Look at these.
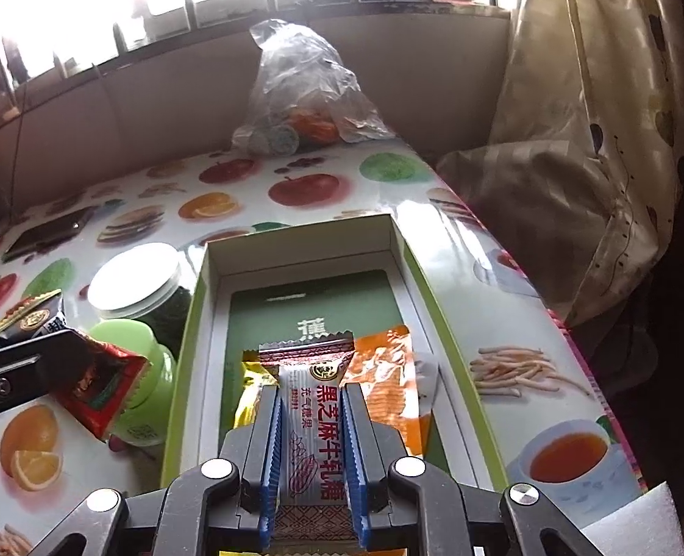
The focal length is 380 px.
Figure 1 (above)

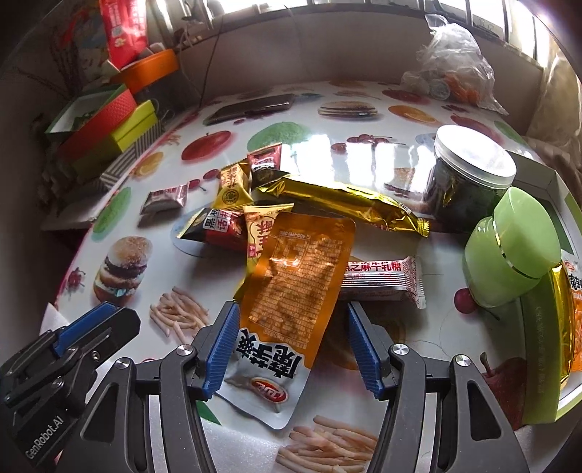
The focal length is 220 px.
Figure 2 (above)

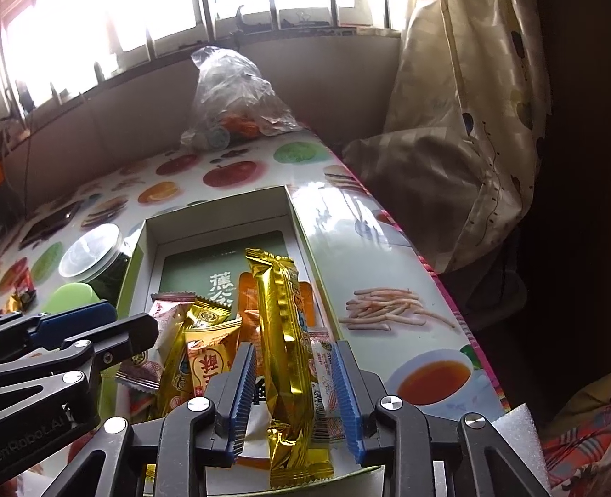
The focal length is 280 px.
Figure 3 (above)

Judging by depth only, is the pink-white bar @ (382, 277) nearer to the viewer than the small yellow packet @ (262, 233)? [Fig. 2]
Yes

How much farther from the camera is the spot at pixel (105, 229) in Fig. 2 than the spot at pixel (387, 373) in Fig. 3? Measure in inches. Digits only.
3.1

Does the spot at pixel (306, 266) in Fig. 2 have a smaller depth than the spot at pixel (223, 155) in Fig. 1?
Yes

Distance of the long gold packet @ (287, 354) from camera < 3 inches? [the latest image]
No

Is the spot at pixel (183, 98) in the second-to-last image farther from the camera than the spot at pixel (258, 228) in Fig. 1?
Yes

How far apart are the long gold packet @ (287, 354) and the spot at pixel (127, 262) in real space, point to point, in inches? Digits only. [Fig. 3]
6.9

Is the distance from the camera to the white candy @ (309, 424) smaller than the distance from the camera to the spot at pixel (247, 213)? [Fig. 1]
Yes

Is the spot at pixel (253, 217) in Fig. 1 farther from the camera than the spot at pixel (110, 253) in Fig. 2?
Yes

